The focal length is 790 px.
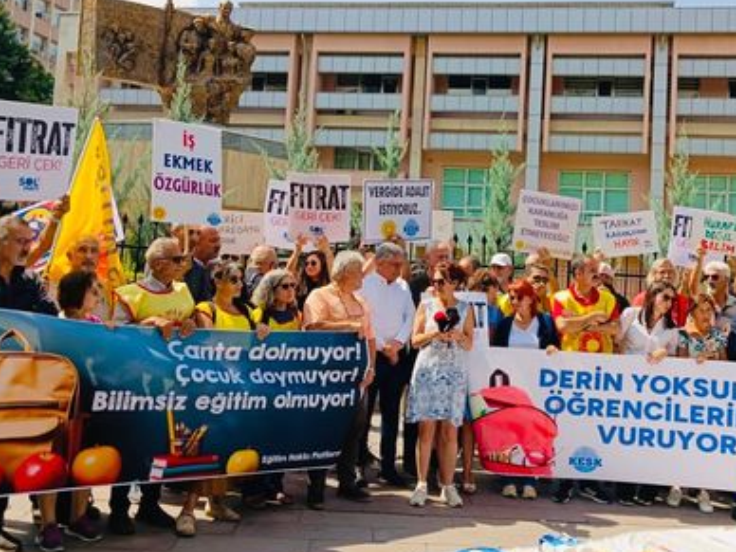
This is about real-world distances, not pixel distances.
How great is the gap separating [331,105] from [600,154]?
14.3 metres

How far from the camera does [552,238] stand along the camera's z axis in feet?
32.5

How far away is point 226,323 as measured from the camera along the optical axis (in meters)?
5.84

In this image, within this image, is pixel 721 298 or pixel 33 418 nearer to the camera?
pixel 33 418

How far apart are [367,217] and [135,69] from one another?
35.3ft

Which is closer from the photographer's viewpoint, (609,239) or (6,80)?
(609,239)

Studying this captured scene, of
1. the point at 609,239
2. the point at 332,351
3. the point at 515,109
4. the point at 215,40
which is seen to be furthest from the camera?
the point at 515,109

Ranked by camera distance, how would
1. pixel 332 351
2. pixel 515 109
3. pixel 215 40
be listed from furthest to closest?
pixel 515 109 → pixel 215 40 → pixel 332 351

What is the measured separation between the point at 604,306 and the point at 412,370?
178 centimetres

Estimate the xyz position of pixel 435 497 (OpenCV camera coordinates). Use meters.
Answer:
(0.55, 1.80, 6.46)

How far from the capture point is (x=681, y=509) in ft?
20.9

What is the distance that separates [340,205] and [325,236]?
1.28ft

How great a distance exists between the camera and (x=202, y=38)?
18590mm

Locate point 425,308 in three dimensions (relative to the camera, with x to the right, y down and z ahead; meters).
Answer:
(0.48, 0.26, 6.51)

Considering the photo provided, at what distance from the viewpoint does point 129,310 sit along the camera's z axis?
220 inches

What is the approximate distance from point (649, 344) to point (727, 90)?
35.7 meters

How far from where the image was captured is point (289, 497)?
6370 millimetres

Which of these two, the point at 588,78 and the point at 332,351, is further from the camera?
the point at 588,78

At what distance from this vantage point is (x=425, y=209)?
903 cm

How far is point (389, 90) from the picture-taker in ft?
138

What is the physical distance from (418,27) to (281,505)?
37.3 m

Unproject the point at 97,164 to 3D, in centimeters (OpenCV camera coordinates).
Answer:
(-255, -107, 784)

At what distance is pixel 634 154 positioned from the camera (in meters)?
37.6
